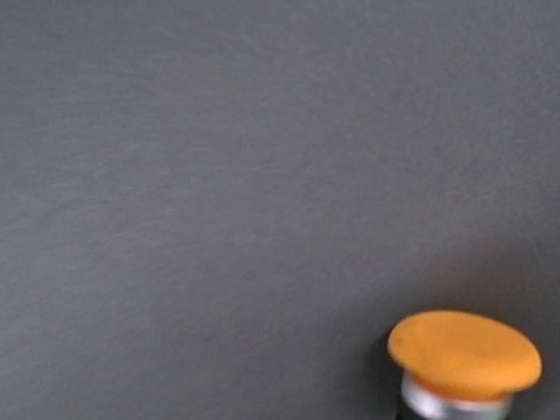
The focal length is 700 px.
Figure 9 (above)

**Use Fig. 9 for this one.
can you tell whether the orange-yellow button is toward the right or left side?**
right

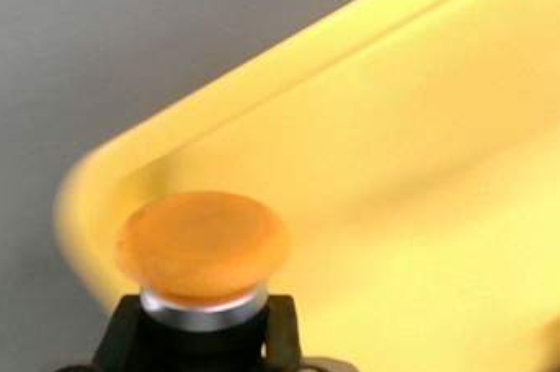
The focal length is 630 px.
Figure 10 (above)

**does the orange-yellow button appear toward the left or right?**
left

